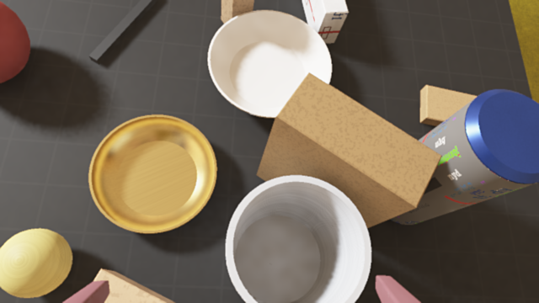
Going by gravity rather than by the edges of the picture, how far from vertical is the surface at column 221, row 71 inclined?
48°
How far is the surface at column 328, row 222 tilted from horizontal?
86°
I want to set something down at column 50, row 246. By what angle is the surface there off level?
49°
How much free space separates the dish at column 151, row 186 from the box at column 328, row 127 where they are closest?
3.2 centimetres
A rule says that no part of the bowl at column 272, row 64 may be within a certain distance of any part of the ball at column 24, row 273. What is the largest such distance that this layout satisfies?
15.1 centimetres
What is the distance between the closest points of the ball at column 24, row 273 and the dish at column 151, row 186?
2.8 centimetres
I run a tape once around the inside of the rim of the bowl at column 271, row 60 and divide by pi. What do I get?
10.1 centimetres
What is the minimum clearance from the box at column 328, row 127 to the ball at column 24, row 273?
14.0 centimetres
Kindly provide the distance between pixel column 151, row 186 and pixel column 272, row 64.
14.8 centimetres
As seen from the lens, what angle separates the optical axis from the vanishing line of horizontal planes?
68°
